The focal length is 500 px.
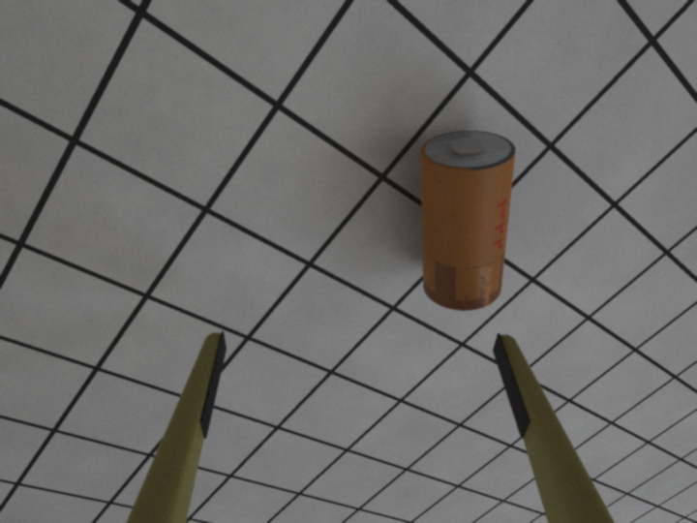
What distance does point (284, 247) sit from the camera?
0.165m

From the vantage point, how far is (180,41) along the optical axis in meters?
0.125

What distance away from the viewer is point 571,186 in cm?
17.1

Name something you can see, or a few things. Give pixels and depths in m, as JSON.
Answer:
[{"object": "battery", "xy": [465, 217], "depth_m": 0.140}]

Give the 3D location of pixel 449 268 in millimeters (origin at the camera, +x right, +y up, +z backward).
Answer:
(31, -2, -152)

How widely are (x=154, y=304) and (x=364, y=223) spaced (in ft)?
0.249

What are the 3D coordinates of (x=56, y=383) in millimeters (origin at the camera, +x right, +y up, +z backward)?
(-106, -44, -182)

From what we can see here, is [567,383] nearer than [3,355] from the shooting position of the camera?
No

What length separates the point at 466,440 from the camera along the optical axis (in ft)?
0.815

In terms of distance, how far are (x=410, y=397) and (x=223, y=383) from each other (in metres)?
0.081

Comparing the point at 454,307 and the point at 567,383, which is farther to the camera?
the point at 567,383

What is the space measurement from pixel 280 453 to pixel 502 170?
164 mm

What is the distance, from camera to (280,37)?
0.421 feet

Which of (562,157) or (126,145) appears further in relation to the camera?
(562,157)

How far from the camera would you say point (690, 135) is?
0.167 meters

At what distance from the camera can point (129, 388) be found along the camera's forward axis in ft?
0.623

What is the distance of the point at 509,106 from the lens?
0.150 metres

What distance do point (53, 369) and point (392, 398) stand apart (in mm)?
132
